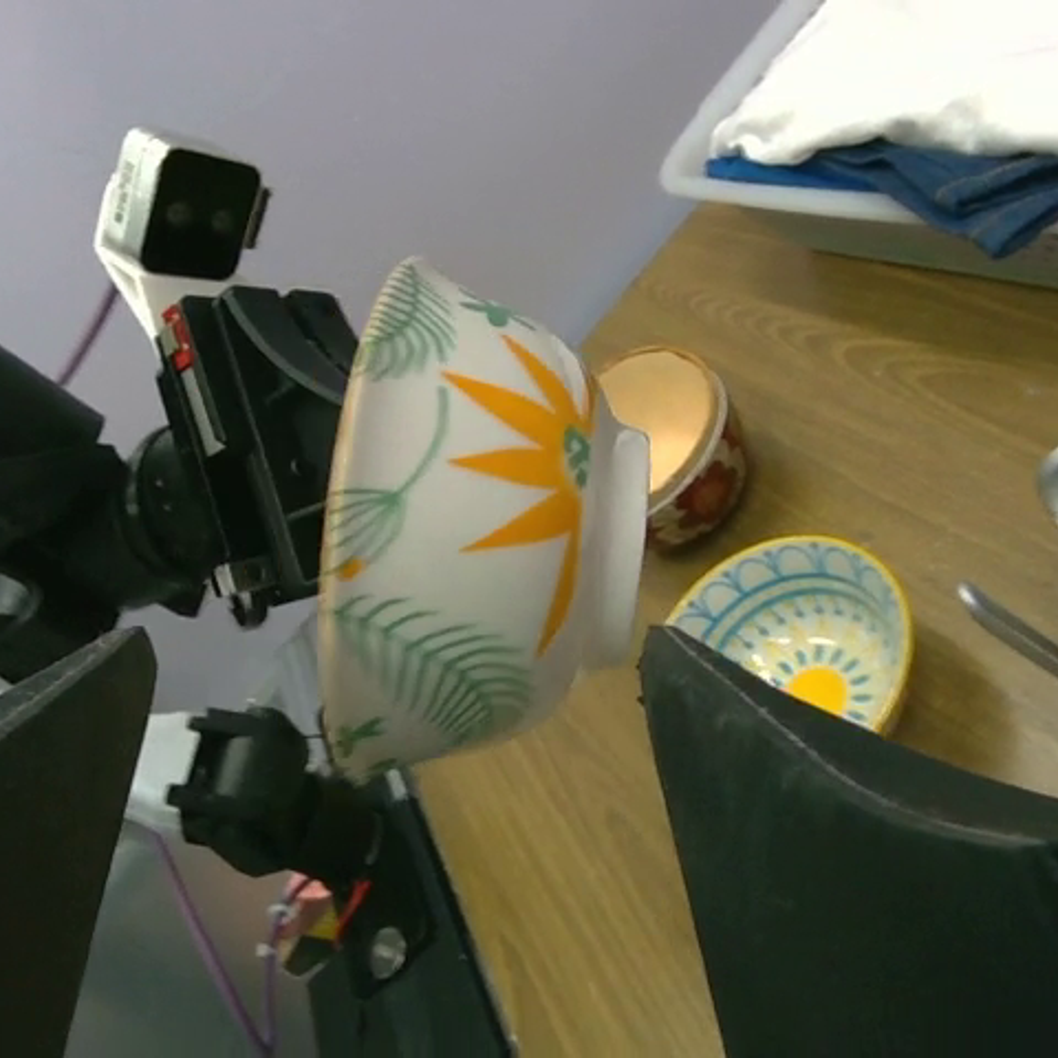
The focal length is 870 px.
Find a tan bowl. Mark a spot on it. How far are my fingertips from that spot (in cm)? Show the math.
Where the fingertips would meet: pixel (393, 648), depth ~ 14.9 cm
Tan bowl: pixel (666, 395), depth ~ 49.3 cm
Forward = object depth - fingertip depth = 49.3 - 14.9 = 34.4 cm
Right of the fingertips ~ 14.1 cm
Down from the fingertips ~ -9.8 cm
Straight-line distance = sqrt(forward**2 + right**2 + down**2) = sqrt(34.4**2 + 14.1**2 + (-9.8)**2) = 38.4 cm
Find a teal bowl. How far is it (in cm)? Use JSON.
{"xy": [807, 611], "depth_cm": 40.5}
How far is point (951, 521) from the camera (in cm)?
40.2
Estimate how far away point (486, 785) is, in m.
0.55
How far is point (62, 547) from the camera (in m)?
0.34
